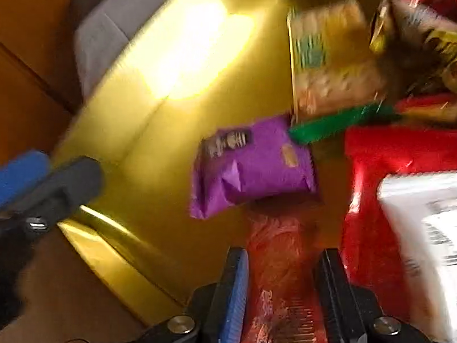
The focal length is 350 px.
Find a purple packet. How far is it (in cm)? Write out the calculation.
Pixel: (252, 162)
Edge pixels: (191, 179), (308, 150)
Size in pixels = √((308 - 191)² + (179 - 150)²) = 121 px
Physical size ≈ 5.9 cm
Distance from the camera = focal length · physical size / size in pixels = 350 · 5.9 / 121 = 17.1 cm
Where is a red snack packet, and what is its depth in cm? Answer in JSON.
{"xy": [379, 151], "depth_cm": 15.3}
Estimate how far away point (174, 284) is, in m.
0.180
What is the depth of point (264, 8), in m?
0.267
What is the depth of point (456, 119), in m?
0.141
